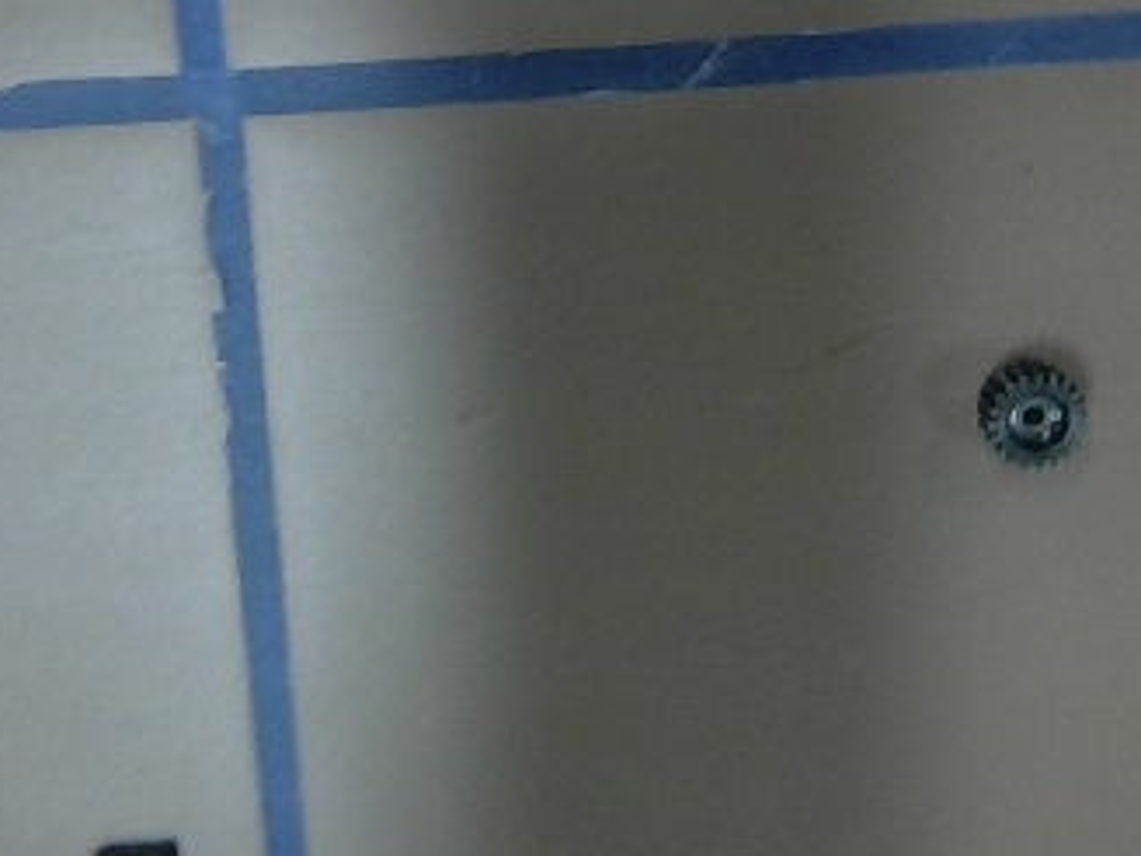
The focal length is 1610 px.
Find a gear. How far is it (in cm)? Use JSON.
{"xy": [1031, 401], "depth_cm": 34.4}
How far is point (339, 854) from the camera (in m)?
0.378
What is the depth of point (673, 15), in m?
0.331
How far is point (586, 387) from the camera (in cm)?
35.0
